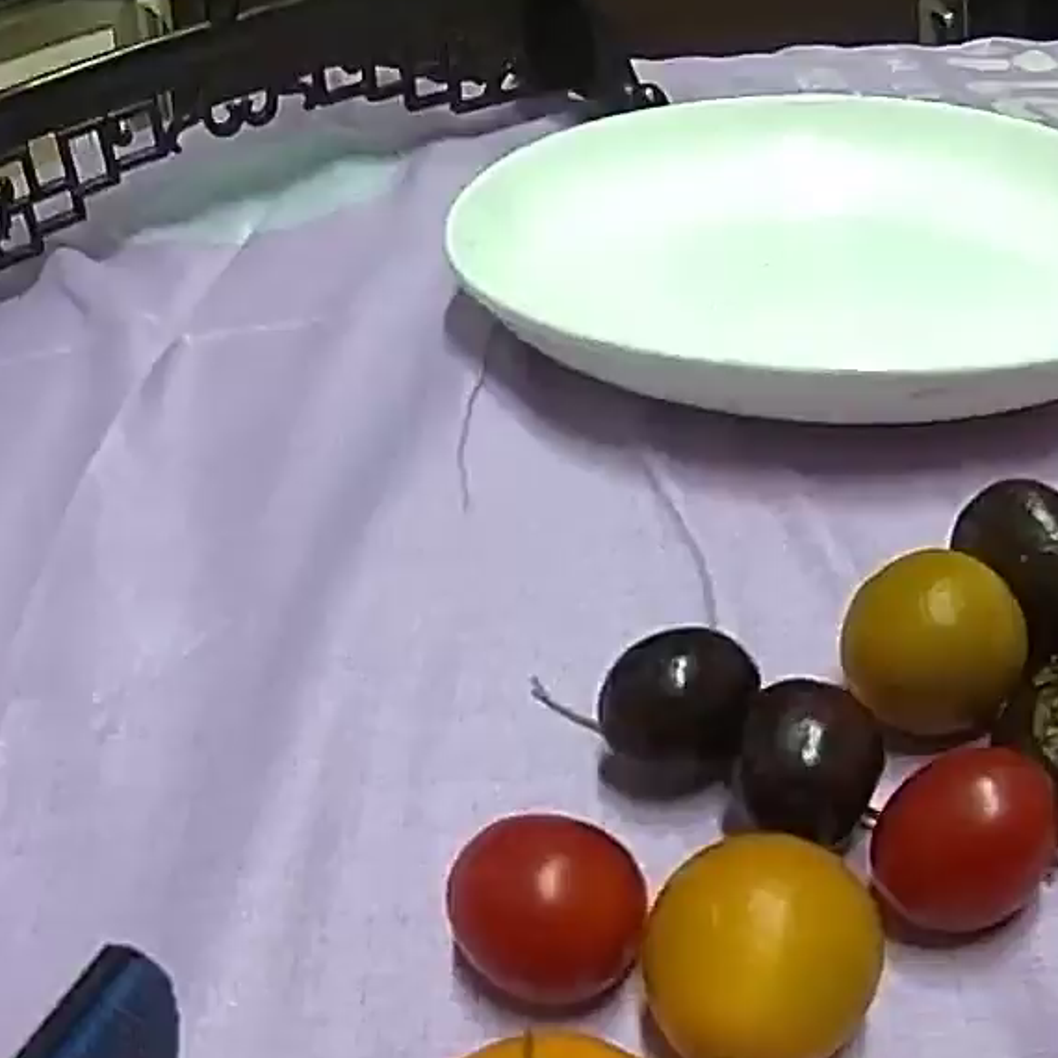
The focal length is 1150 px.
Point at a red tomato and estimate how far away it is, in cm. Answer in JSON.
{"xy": [969, 836], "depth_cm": 17.3}
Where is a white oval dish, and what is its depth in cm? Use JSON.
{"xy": [774, 257], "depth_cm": 39.0}
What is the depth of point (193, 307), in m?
0.423
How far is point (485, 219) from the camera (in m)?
0.373
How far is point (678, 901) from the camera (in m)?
0.164
